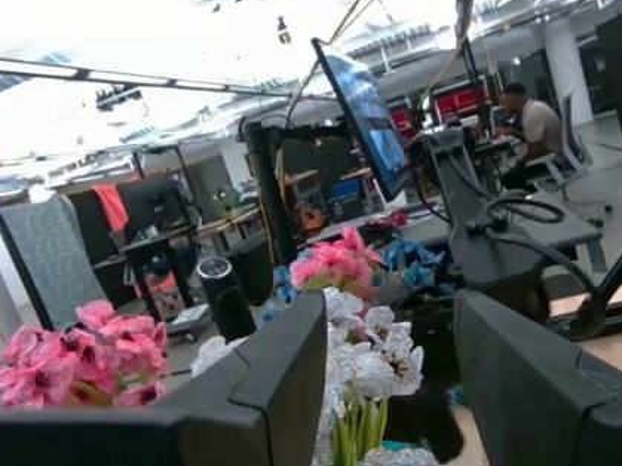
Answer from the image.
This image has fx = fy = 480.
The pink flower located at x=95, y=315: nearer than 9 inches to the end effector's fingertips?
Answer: no
